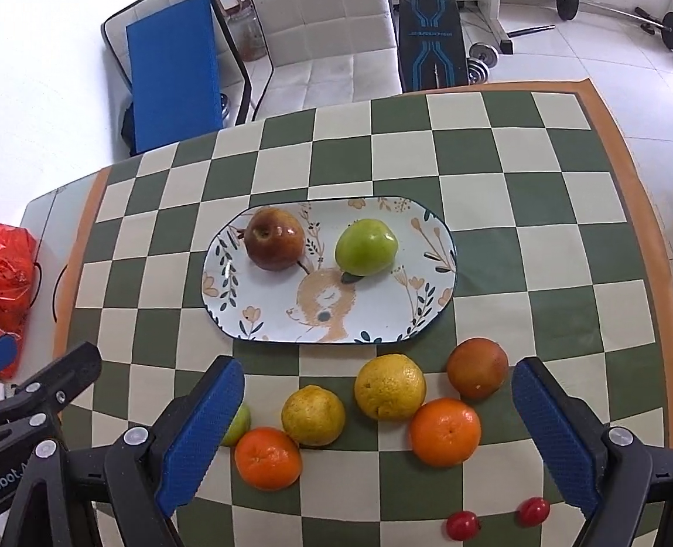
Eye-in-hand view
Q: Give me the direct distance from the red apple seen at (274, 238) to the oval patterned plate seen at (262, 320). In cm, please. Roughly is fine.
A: 9 centimetres
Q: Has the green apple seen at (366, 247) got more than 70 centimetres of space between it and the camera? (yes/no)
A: no
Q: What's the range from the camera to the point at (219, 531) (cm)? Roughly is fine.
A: 31 centimetres
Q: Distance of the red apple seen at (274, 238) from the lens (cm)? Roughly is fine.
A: 35 centimetres
